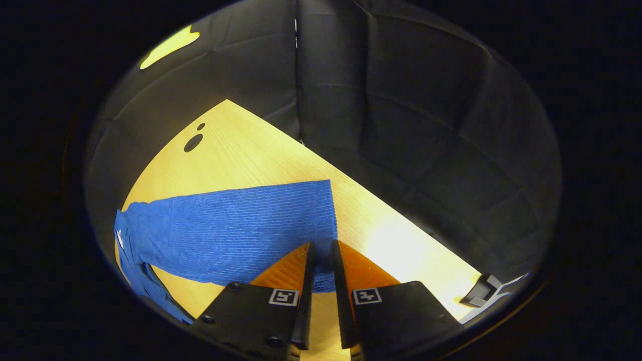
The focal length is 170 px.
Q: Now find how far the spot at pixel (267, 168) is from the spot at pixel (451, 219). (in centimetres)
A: 80.1 cm
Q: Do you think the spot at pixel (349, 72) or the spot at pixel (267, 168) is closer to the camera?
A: the spot at pixel (267, 168)
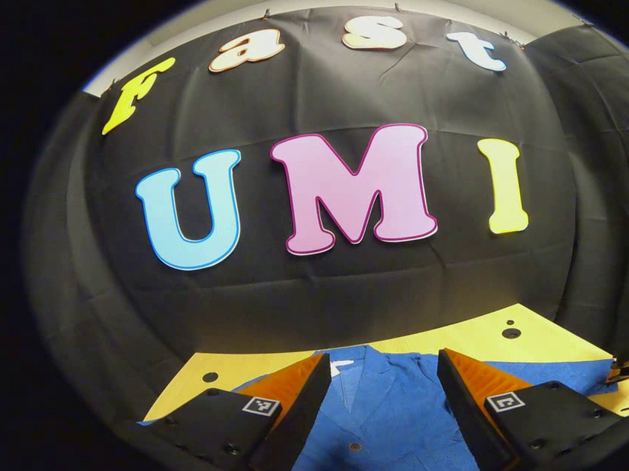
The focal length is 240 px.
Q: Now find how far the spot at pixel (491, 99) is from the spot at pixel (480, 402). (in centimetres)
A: 80.4 cm
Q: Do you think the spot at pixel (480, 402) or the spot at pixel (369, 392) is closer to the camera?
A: the spot at pixel (480, 402)
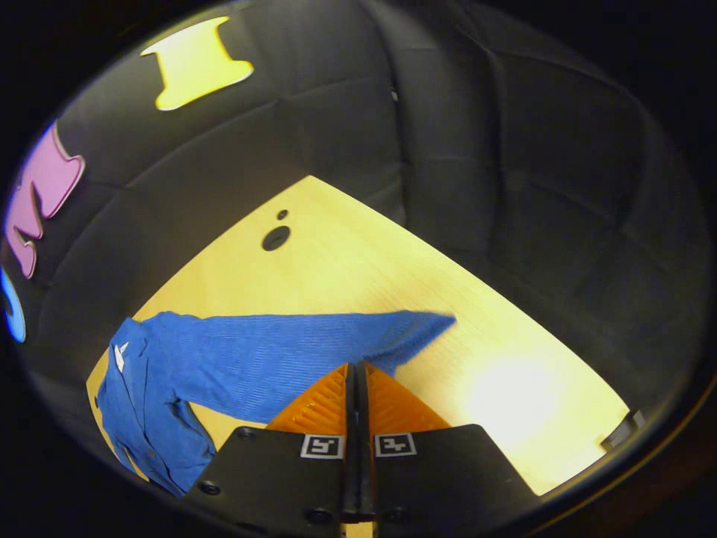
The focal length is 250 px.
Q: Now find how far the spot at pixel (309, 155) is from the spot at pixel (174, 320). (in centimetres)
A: 45.5 cm
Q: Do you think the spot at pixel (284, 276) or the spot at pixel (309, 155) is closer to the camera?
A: the spot at pixel (284, 276)
